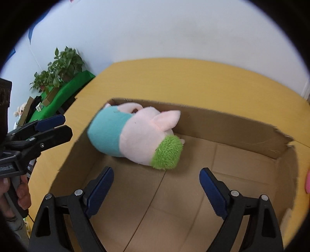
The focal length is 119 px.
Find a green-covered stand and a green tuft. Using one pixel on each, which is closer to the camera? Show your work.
Green-covered stand: pixel (71, 86), depth ≈ 78.2 cm
Green tuft: pixel (167, 153), depth ≈ 18.3 cm
Depths: 18.3 < 78.2
Answer: green tuft
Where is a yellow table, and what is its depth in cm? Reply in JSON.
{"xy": [193, 81], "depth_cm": 39.1}
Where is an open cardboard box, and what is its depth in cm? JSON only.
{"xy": [222, 120], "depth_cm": 20.4}
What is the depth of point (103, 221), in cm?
17.9
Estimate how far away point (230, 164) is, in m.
0.202
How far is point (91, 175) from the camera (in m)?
0.248
